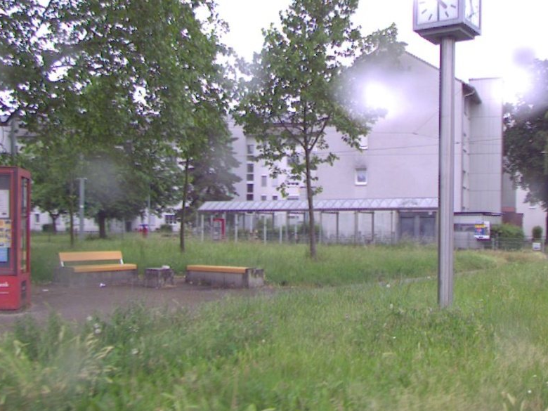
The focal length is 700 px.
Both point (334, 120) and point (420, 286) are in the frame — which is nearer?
point (420, 286)

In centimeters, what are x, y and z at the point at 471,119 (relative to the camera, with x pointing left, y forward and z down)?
(-1564, 5472, -655)

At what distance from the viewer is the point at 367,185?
5186cm

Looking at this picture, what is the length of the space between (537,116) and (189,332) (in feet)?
152

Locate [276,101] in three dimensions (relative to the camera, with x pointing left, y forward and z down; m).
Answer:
(-0.10, 22.33, -3.16)

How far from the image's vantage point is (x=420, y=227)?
137 feet

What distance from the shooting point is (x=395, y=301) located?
935cm

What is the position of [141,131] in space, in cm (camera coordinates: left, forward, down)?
(366, 1963, -199)

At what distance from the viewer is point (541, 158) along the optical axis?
53.7 m

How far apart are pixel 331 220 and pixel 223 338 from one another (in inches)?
1799

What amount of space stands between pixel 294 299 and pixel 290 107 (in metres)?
15.8

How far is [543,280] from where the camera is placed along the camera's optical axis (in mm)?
12797

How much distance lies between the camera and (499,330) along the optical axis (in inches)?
296

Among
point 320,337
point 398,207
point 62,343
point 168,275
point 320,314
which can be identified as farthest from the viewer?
point 398,207

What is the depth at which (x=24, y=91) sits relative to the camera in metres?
16.7

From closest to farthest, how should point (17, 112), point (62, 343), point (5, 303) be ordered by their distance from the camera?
point (62, 343), point (5, 303), point (17, 112)

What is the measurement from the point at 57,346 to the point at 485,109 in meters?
52.5

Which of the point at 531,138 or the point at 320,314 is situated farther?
the point at 531,138

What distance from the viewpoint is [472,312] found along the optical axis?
8241 mm

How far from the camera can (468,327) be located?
685cm

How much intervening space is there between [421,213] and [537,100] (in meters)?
18.7

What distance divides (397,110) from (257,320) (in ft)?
149

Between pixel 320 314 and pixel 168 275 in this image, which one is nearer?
pixel 320 314
